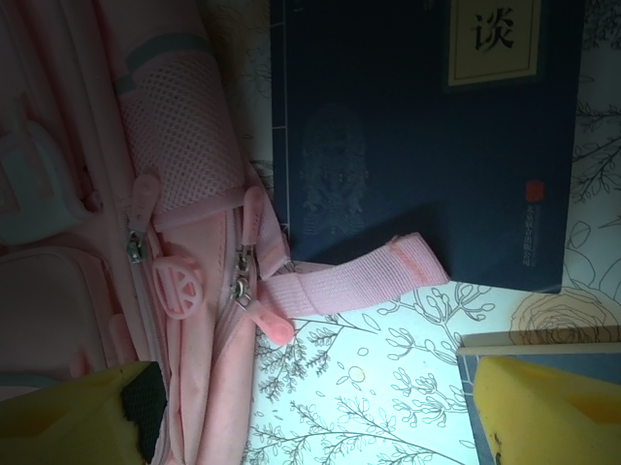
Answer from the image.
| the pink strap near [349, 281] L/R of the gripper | right |
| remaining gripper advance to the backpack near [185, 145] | 11.9 centimeters |
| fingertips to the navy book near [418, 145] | 10.4 centimeters |
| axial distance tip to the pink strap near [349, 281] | 7.5 centimeters |
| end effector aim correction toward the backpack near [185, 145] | 6.3 centimeters to the left / 3.1 centimeters up |
